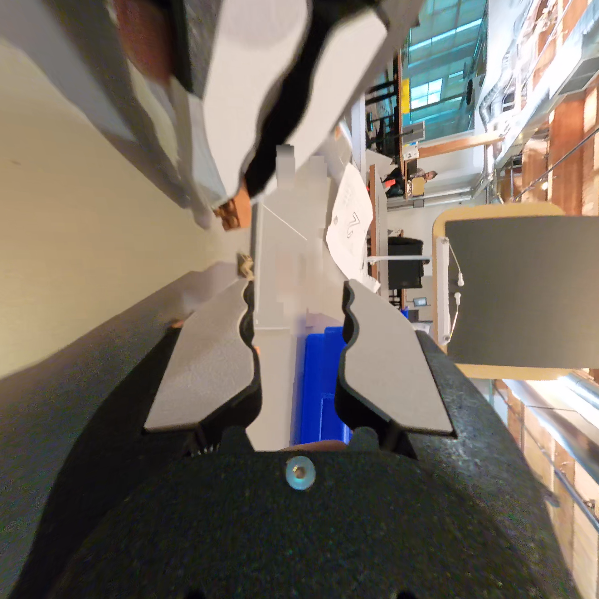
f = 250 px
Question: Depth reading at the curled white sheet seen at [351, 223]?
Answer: approximately 41.0 centimetres

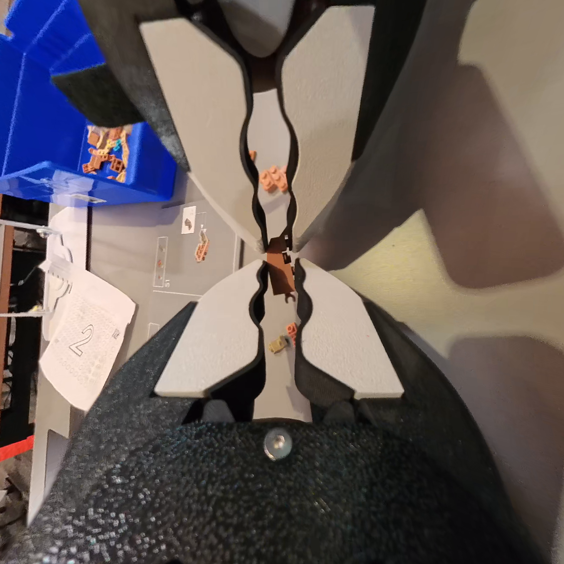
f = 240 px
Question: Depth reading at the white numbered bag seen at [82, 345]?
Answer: approximately 31.4 centimetres

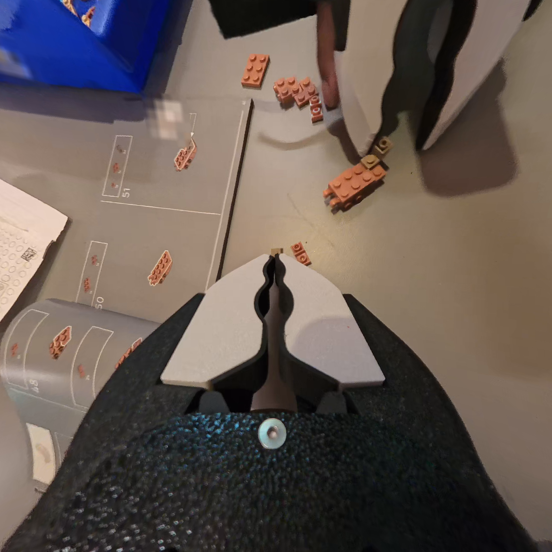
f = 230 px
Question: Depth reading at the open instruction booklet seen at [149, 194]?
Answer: approximately 18.9 centimetres

